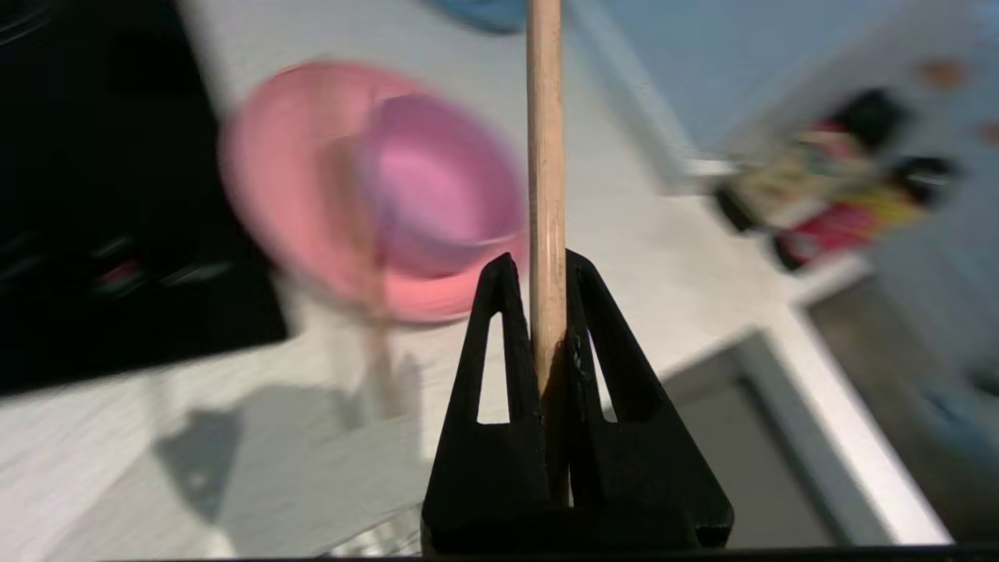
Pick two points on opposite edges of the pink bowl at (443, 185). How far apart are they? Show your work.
True span: about 12.0 cm
Endpoints: (412, 94), (471, 263)
Span in pixels = sqrt((471 - 412)^2 + (263 - 94)^2) = 179 px
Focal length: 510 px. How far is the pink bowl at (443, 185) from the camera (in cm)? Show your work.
Depth = focal length * true span / span in pixels = 510 * 12.0 / 179 = 34.2 cm
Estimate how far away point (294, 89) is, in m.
0.318
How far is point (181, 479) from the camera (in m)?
0.218
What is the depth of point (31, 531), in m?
0.188
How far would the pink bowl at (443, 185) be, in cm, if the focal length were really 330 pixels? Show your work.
Depth = focal length * true span / span in pixels = 330 * 12.0 / 179 = 22.1 cm
